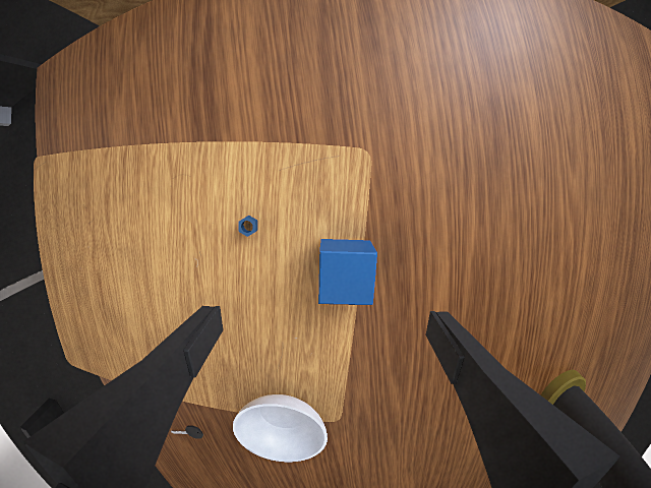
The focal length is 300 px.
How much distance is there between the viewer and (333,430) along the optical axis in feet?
1.092

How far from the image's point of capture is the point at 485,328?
0.971 feet

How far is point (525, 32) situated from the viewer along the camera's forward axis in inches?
8.49

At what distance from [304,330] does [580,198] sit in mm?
351

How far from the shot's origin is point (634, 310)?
296 millimetres

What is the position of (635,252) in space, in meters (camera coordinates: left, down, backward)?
(-0.459, 0.013, -0.272)

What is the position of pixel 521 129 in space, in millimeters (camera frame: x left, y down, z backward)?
(-199, -116, -244)

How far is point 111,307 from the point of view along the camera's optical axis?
29.4cm

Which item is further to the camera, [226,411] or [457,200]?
[226,411]

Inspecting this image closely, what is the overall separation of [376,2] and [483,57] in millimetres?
117

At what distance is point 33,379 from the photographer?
4.335 ft

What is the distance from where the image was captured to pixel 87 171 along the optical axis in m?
0.255

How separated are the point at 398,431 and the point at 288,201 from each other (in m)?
0.322

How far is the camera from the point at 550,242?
10.67 inches

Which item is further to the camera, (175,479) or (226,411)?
(175,479)

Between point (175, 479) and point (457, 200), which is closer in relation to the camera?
point (457, 200)

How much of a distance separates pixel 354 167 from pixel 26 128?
70.68 inches
